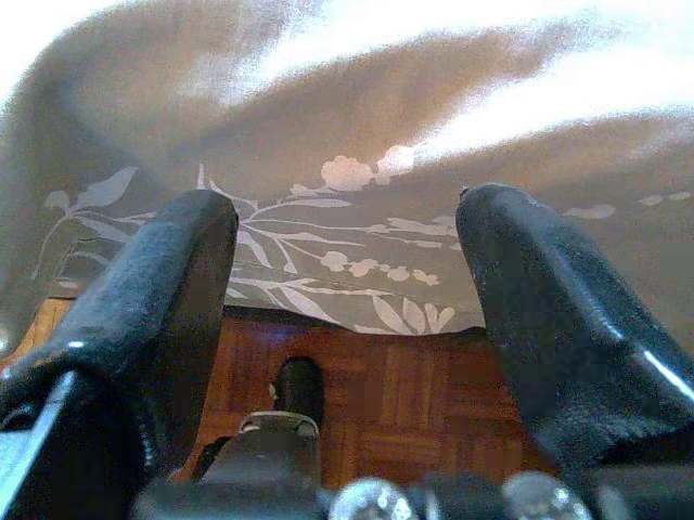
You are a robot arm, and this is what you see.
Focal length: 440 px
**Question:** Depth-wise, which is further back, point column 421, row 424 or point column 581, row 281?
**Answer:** point column 421, row 424

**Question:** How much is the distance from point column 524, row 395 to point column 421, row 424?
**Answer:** 674 mm

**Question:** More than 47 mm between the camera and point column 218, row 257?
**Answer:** yes

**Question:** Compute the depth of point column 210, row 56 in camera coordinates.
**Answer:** 129 mm

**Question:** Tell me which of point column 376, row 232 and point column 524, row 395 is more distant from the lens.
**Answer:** point column 376, row 232

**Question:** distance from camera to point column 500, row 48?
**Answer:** 133 mm

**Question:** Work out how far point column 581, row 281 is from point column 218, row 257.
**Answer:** 61 mm

